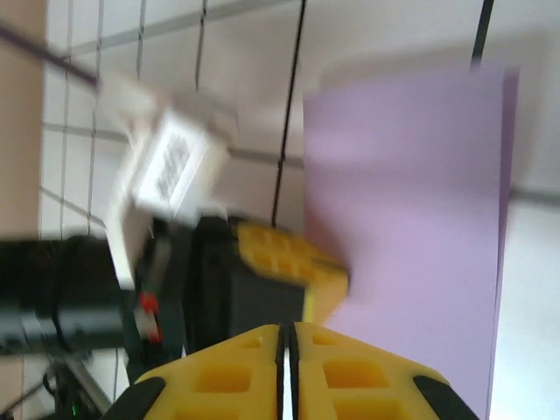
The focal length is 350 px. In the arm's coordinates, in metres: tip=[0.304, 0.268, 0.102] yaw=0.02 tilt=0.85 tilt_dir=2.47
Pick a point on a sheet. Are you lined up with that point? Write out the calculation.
Sheet: pixel (411, 201)
Where the gripper would land, going straight down: (415, 289)
Error right in the picture: about 0.000 m
Error up in the picture: about 0.041 m
Picture right, in the arm's axes = (cos(yaw), sin(yaw)) = (cos(0.02), sin(0.02)) = (1.000, 0.020)
Picture up, in the arm's axes = (-sin(yaw), cos(yaw)) = (-0.020, 1.000)
Move = error right * picture right + error up * picture up = 0.000 * (1.000, 0.020) + 0.041 * (-0.020, 1.000) = (-0.001, 0.041) m
Target = tip + move = (0.304, 0.268) + (-0.001, 0.041) = (0.303, 0.309) m
Distance to move = sqrt((-0.001)^2 + 0.041^2) = 0.041 m
Lined up (within 0.02 m)? 0.041 >= 0.02, so no
